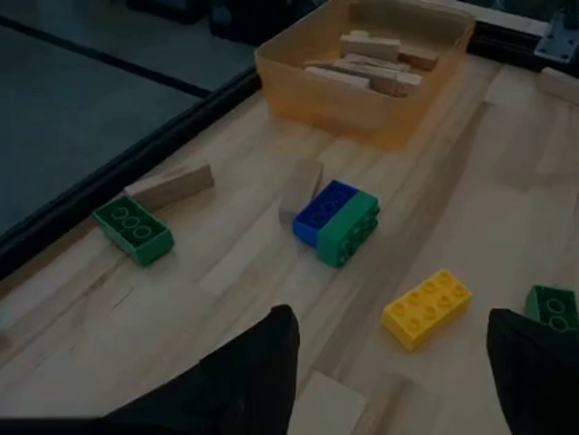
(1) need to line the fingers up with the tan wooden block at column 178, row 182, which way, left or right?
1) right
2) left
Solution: 2
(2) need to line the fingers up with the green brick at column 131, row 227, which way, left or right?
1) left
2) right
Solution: 1
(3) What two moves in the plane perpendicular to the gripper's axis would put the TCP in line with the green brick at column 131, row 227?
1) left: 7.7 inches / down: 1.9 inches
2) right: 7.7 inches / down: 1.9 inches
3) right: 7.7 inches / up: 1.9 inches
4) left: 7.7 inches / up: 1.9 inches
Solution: 1
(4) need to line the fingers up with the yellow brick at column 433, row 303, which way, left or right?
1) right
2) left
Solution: 1
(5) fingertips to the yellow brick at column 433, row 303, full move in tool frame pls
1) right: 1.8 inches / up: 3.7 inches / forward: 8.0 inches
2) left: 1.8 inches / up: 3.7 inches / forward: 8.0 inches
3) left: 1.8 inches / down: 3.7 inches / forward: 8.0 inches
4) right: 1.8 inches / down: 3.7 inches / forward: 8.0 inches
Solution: 4
